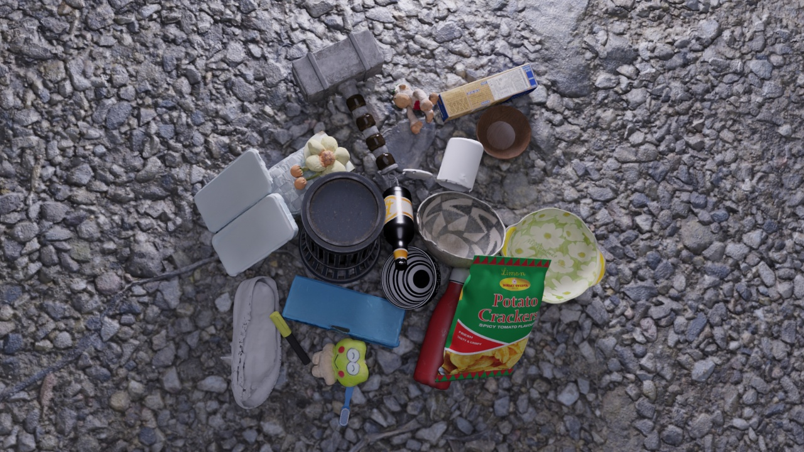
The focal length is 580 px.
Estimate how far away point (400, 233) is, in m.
1.075
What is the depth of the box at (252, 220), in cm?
108.0
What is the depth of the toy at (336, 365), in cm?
110.8
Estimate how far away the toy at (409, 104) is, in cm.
117.5
